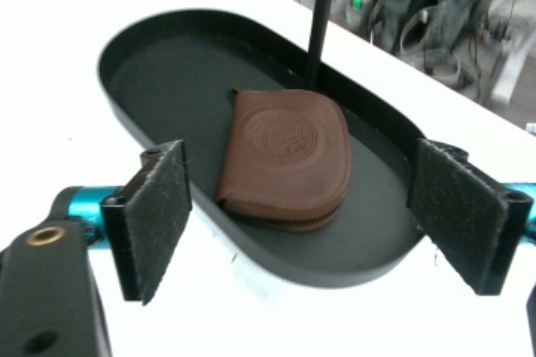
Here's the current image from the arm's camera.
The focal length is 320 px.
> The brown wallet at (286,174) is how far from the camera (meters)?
0.202 meters
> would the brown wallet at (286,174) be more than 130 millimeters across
no
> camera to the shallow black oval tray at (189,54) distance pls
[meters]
0.313 meters
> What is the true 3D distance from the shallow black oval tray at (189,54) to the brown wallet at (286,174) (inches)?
7.3 inches
